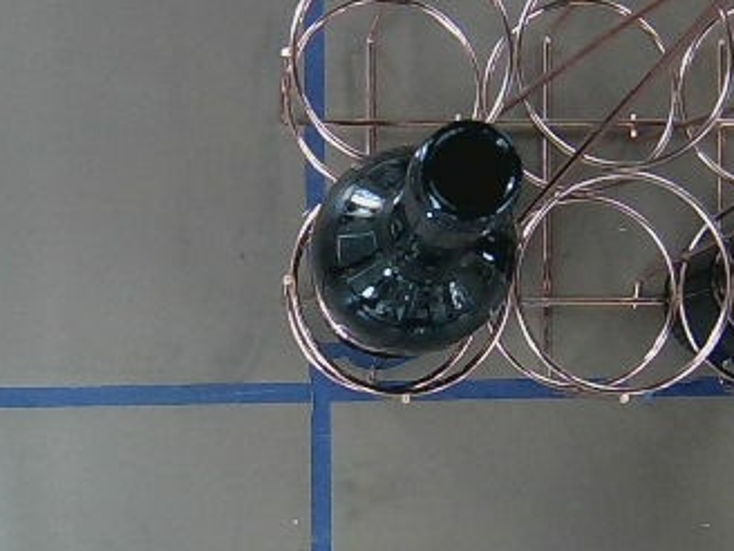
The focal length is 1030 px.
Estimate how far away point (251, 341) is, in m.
0.51
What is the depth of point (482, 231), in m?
0.27
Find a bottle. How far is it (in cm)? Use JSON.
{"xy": [424, 202], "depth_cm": 26.2}
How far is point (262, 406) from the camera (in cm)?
51.2
